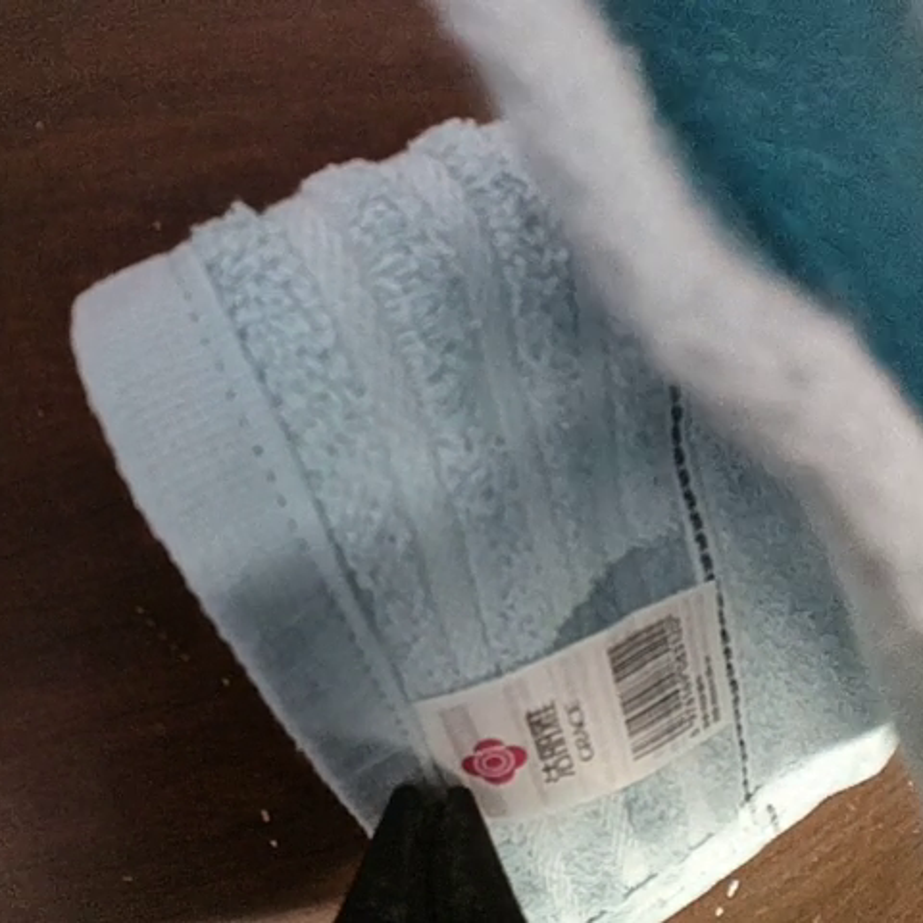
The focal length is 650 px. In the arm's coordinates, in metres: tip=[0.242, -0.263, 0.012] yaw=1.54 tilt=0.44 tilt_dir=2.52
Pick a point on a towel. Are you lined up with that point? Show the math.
Towel: pixel (422, 472)
Going straight down, the gripper lands at: (420, 795)
Gap right in the image ≈ -0.003 m
Gap up in the image ≈ 0.055 m
Image right, in the arm's axes = (cos(yaw), sin(yaw)) = (cos(1.54), sin(1.54)) = (0.031, 1.000)
Image up, in the arm's axes = (-sin(yaw), cos(yaw)) = (-1.000, 0.031)
Move = gap right × image right + gap up × image up = -0.003 × (0.031, 1.000) + 0.055 × (-1.000, 0.031) = (-0.055, -0.001) m
Goal = tip + move = (0.242, -0.263) + (-0.055, -0.001) = (0.187, -0.264) m
Distance to move = √((-0.055)² + (-0.001)²) = 0.055 m
Lined up (within 0.02 m)? 0.055 ≥ 0.02, so no
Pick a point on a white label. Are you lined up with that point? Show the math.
White label: pixel (550, 735)
Going straight down, the gripper lands at: (420, 795)
Gap right in the image ≈ 0.019 m
Gap up in the image ≈ 0.014 m
Image right, in the arm's axes = (cos(yaw), sin(yaw)) = (cos(1.54), sin(1.54)) = (0.031, 1.000)
Image up, in the arm's axes = (-sin(yaw), cos(yaw)) = (-1.000, 0.031)
Move = gap right × image right + gap up × image up = 0.019 × (0.031, 1.000) + 0.014 × (-1.000, 0.031) = (-0.013, 0.019) m
Goal = tip + move = (0.242, -0.263) + (-0.013, 0.019) = (0.229, -0.244) m
Distance to move = √((-0.013)² + 0.019²) = 0.023 m
Lined up (within 0.02 m)? 0.023 ≥ 0.02, so no
